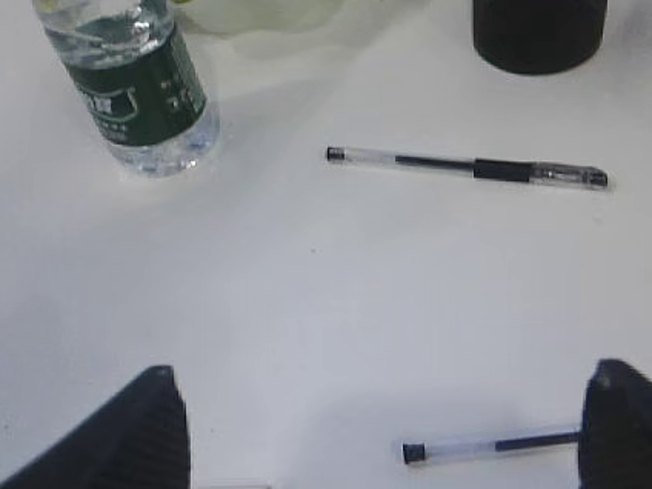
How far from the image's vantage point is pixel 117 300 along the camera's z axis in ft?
1.262

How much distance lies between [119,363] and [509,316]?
0.595ft

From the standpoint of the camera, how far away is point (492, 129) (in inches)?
16.47

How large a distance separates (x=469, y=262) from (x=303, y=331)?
0.087 metres

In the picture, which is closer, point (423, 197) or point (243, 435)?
point (243, 435)

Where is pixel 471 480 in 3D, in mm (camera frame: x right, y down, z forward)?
(57, 93, 296)

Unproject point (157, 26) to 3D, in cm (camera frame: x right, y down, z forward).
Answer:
(-8.2, -10.6, 37.5)

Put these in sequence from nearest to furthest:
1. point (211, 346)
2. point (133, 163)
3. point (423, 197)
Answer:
point (211, 346), point (423, 197), point (133, 163)

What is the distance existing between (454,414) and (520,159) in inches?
6.07

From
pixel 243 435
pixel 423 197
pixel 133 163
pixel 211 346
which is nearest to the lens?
pixel 243 435

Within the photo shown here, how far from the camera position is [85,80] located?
15.12 inches

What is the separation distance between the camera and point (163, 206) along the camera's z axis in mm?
421

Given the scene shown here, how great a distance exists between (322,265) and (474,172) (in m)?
0.095

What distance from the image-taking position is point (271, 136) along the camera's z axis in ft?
1.455

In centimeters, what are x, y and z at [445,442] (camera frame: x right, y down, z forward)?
(4.9, 8.1, 30.8)

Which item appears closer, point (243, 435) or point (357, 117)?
point (243, 435)

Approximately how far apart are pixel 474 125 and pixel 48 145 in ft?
0.835

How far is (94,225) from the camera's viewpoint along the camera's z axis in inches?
16.53

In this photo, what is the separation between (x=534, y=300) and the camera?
0.343m

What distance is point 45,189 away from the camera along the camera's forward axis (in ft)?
1.456

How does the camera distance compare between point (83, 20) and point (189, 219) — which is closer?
point (83, 20)

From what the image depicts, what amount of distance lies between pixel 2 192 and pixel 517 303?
0.297 meters

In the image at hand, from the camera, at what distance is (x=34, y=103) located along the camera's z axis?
0.497 meters
